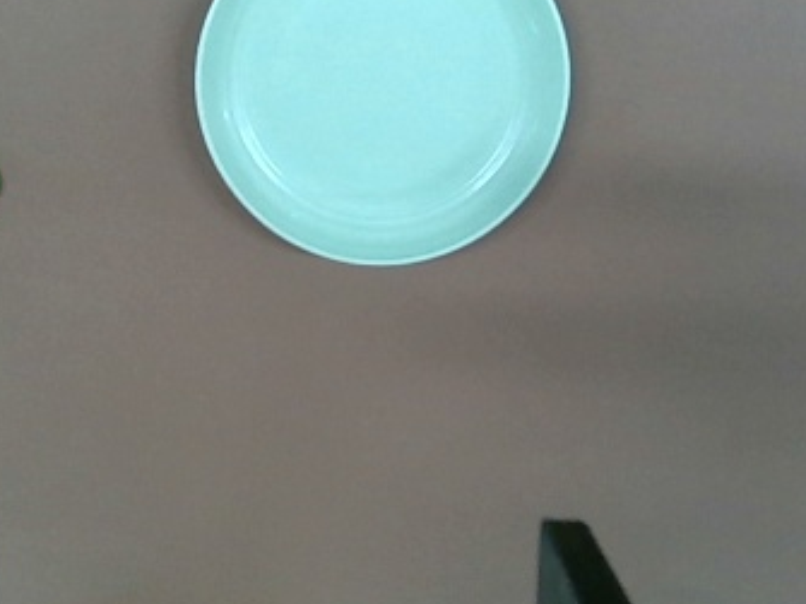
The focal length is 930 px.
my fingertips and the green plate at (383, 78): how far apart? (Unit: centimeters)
37.4 centimeters

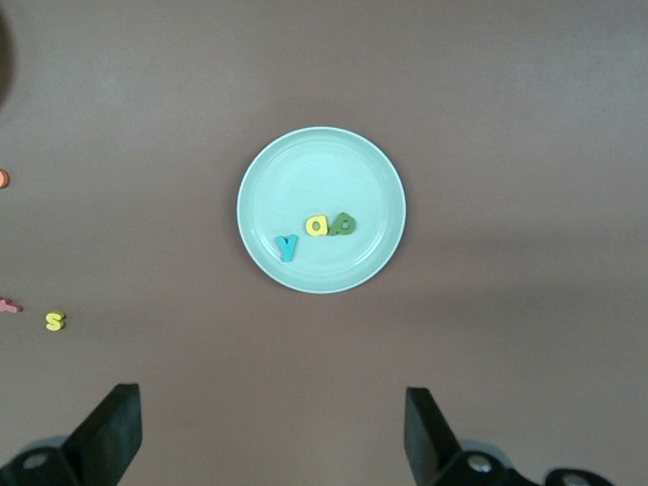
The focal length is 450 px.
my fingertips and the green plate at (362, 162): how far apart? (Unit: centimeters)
40.3 centimeters

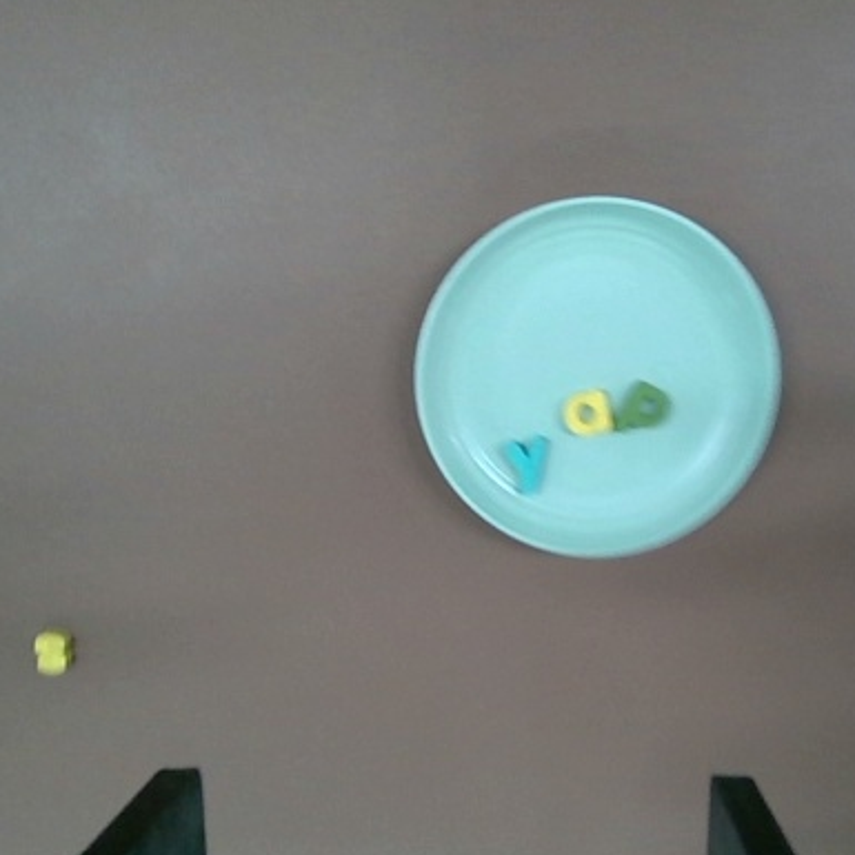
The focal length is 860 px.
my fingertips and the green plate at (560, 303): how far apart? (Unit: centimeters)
35.8 centimeters

